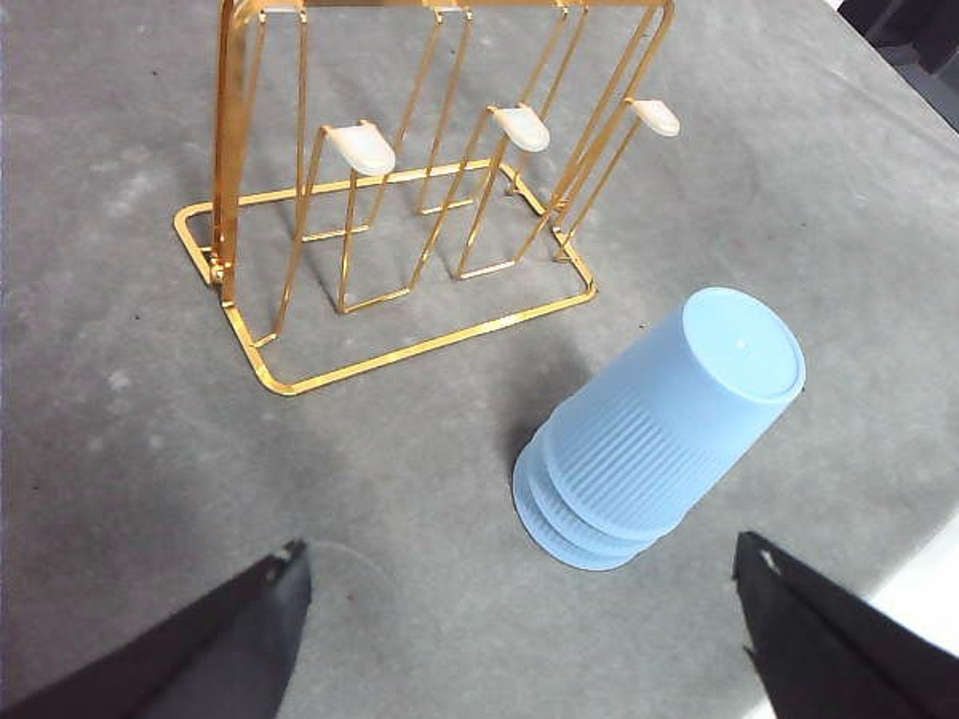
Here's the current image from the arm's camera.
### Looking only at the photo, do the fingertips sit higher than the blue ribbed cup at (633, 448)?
No

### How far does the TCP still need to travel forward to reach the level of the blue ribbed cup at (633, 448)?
Around 0.168 metres

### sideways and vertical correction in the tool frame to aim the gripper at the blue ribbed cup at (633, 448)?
Right: 0.045 metres, then down: 0.060 metres

